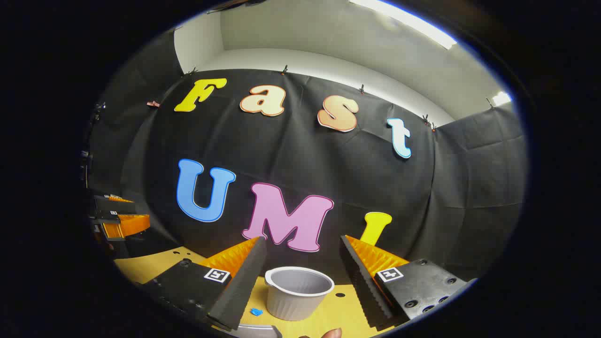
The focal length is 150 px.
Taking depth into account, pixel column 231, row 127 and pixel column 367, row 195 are 79 cm apart.
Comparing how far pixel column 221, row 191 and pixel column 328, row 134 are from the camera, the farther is pixel column 328, row 134.
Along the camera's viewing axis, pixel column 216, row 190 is 61 cm out.
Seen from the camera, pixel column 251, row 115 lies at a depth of 69 cm.
